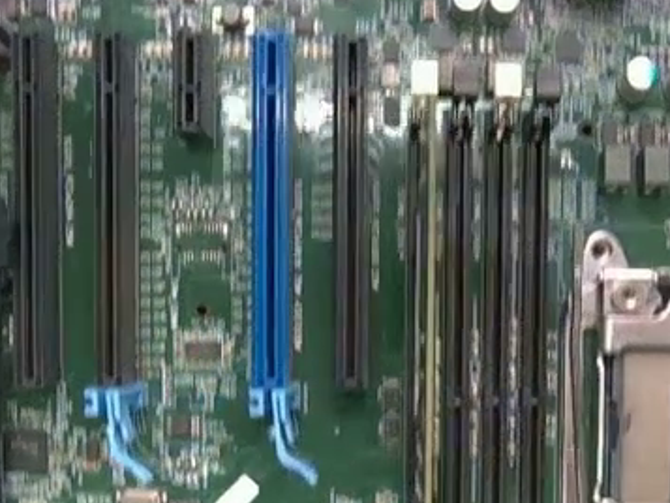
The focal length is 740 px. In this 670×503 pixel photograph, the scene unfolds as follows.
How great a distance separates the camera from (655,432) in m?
0.19

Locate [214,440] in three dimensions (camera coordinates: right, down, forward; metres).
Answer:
(-0.032, 0.051, 0.198)

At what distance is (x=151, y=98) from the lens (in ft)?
0.68

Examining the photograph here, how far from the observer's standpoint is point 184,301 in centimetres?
20.2

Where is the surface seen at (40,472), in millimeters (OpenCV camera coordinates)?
(-79, 59, 200)

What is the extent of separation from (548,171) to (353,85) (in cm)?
5.7

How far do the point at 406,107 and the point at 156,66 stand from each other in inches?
2.64

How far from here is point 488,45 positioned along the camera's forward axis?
20.2 centimetres

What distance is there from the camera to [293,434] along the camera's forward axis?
19.4 centimetres

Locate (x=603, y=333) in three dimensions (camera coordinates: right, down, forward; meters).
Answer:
(0.071, 0.021, 0.189)

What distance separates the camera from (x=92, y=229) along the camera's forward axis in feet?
0.67

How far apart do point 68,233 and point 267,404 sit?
71mm

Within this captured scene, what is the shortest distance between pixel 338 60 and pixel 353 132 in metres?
0.02

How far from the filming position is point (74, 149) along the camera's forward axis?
0.21 meters

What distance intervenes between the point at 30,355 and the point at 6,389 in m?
0.01

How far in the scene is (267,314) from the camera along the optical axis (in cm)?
19.1

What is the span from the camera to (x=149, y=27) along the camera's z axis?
20.8 cm

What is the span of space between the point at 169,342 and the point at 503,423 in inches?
3.62
